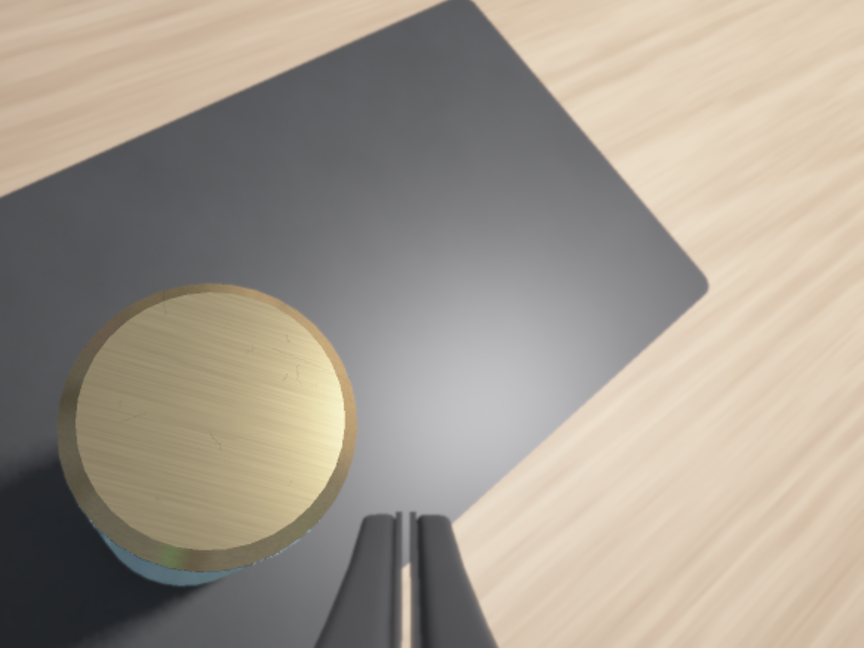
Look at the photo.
What does the arm have to do, in the gripper's frame, to bring its fingertips to the point at column 575, row 570? In centimetres, please. Use a full sentence. From the current fingertip position, the point at column 575, row 570 is reached by moving 7.2 cm to the right, 12.8 cm down and 17.3 cm forward.
Could you estimate how far the can @ column 205, row 430 is from the fingertips of the gripper? In centimetres, please. Use a full sentence. Measured from the fingertips, the can @ column 205, row 430 is 7.0 cm away.
My fingers vs the point at column 263, row 338: how far apart, left to right? In centimetres, please. Use a full sentence. Centering the tool tip on the point at column 263, row 338 calls for a sideways translation of 3.4 cm to the left.
